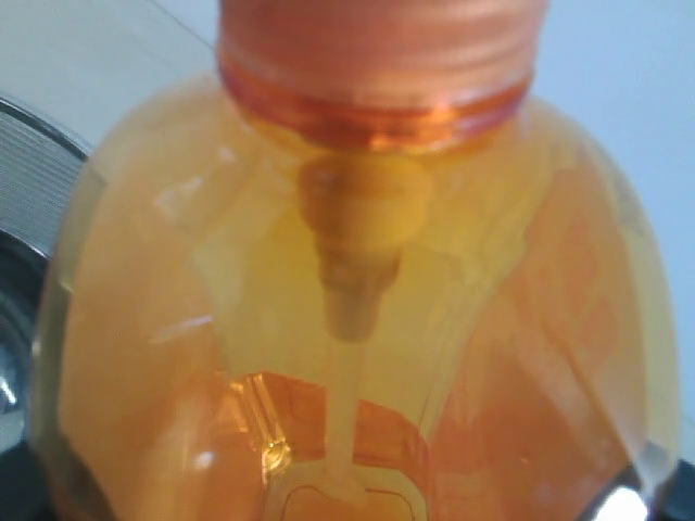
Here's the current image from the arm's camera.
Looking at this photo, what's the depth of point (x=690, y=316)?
39.2 cm
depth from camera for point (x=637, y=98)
33.4 cm
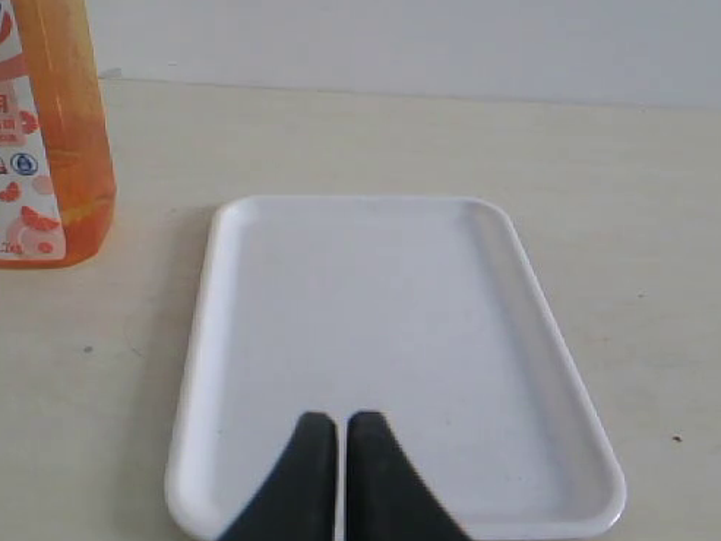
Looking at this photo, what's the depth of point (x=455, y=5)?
61.5 cm
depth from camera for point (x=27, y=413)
34.1 cm
